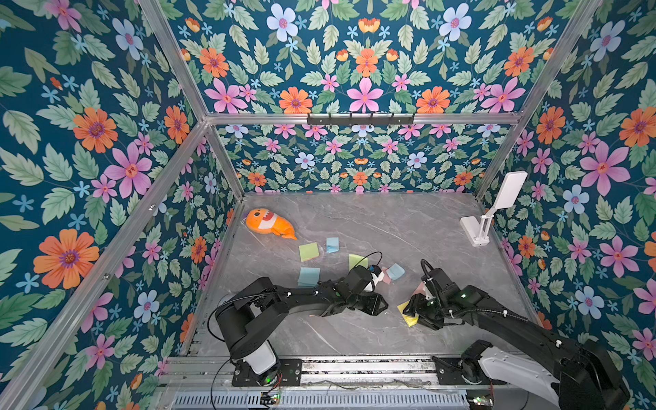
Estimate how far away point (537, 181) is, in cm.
89.8
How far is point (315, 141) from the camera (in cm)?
104.5
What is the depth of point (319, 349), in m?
0.80
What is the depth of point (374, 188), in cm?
124.3
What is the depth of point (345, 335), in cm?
82.4
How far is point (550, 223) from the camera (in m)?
0.85
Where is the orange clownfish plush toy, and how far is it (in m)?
(261, 220), 1.009 m
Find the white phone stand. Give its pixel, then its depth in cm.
(478, 232), 100.9 cm
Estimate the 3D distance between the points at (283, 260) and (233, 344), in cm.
57.2
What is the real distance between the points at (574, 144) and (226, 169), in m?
1.28
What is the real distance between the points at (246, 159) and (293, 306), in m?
0.82
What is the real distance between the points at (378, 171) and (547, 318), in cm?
84.5
